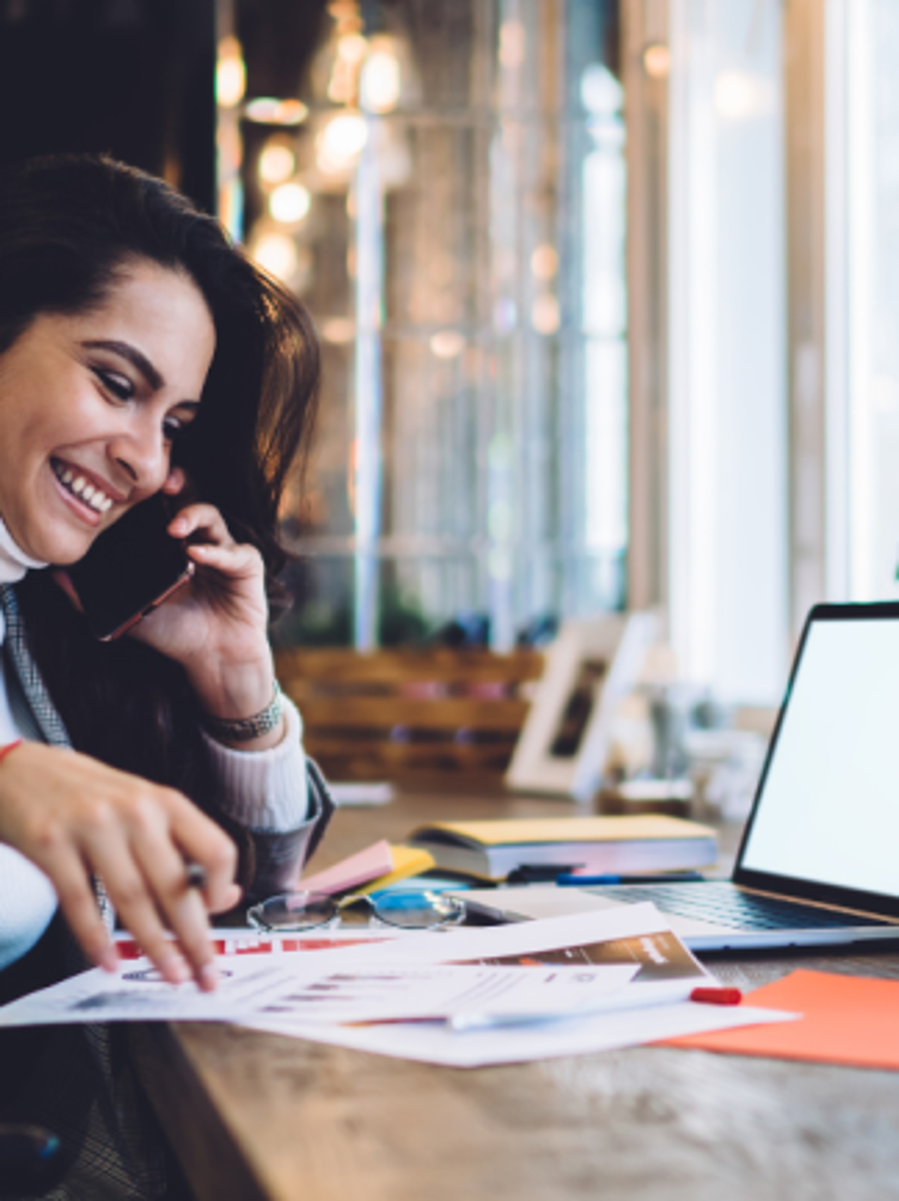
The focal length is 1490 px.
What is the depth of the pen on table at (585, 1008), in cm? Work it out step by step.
Endpoints: (448, 1017), (740, 989)
Actual span: about 14.5 cm
Apparent span = sqrt((740 - 448)^2 + (1017 - 989)^2) = 293 px
Distance = focal length * actual span / apparent span = 1490 * 14.5 / 293 = 73.7 cm
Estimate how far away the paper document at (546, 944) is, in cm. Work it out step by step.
Endpoints: (334, 949), (700, 963)
Actual span: about 22.9 cm
Apparent span = sqrt((700 - 334)^2 + (963 - 949)^2) = 366 px
Distance = focal length * actual span / apparent span = 1490 * 22.9 / 366 = 93.2 cm
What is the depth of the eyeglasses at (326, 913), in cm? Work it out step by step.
Endpoints: (248, 911), (464, 911)
Actual span: about 15.6 cm
Apparent span = 464 - 248 = 216 px
Distance = focal length * actual span / apparent span = 1490 * 15.6 / 216 = 107.6 cm
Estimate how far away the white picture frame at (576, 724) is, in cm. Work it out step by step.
Endpoints: (614, 615), (545, 793)
Actual span: about 29.6 cm
Apparent span = sqrt((614 - 545)^2 + (793 - 615)^2) = 191 px
Distance = focal length * actual span / apparent span = 1490 * 29.6 / 191 = 230.9 cm
